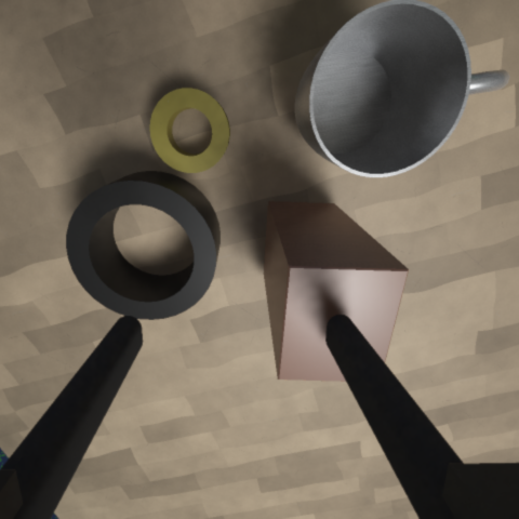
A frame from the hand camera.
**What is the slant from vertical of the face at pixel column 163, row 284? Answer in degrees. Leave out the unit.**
0

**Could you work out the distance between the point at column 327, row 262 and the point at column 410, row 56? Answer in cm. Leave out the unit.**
14.3

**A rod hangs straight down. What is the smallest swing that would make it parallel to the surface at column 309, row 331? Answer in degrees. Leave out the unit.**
90

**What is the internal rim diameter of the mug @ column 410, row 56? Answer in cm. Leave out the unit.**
7.5

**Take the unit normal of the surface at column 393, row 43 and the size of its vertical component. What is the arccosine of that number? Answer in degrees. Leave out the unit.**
86

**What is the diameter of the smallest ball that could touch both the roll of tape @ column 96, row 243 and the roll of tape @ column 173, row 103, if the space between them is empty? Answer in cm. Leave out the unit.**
0.8

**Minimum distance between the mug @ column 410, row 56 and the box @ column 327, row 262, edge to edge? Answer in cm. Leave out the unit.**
3.4

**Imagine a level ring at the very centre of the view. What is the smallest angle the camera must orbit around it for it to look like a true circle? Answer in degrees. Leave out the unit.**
23

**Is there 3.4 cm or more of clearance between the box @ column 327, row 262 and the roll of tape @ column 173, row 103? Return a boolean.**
true

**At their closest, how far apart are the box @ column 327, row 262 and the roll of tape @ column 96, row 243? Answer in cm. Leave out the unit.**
3.9

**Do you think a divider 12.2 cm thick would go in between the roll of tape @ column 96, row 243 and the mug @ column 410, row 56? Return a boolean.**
false

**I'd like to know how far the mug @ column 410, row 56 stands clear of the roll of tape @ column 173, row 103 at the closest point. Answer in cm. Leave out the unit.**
4.7

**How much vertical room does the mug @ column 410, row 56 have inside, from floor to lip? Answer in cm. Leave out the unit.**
7.9

